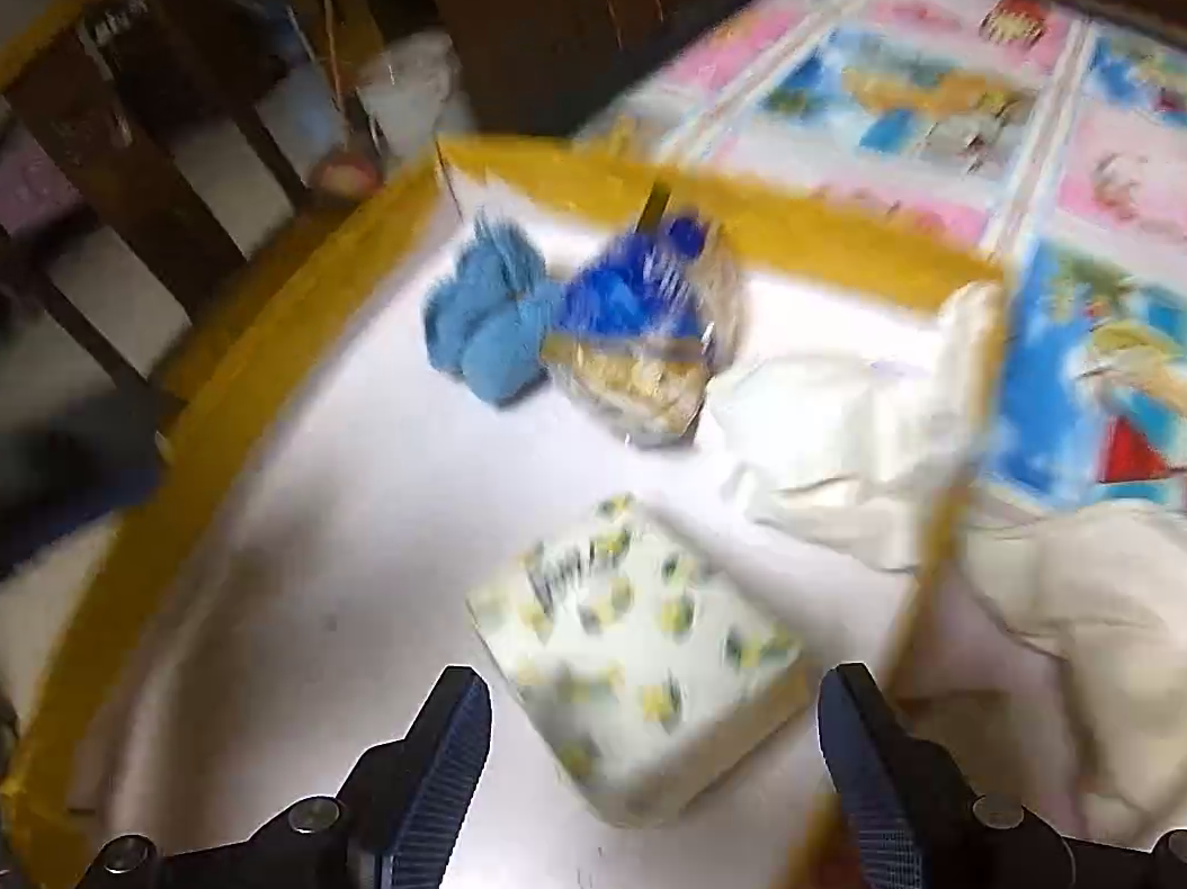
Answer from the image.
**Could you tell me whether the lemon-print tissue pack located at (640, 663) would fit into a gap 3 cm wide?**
nope

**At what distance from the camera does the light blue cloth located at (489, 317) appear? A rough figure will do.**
20 cm from the camera.

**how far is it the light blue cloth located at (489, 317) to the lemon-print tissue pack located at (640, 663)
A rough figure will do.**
About 12 cm apart.

